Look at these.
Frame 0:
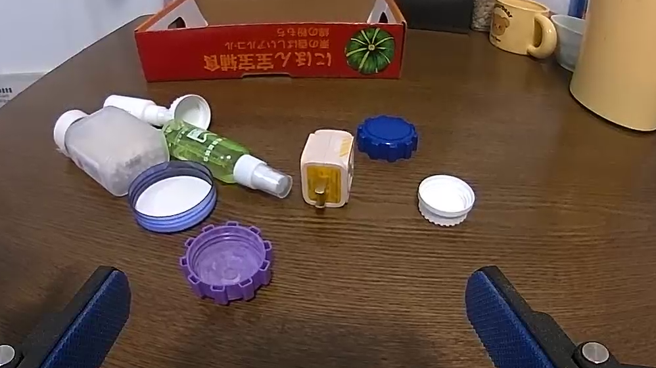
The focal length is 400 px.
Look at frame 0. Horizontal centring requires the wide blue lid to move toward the right.
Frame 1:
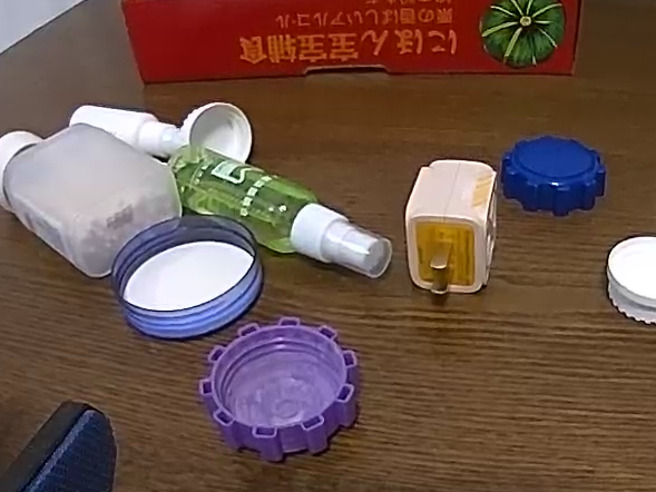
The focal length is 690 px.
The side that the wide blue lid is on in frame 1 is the right.
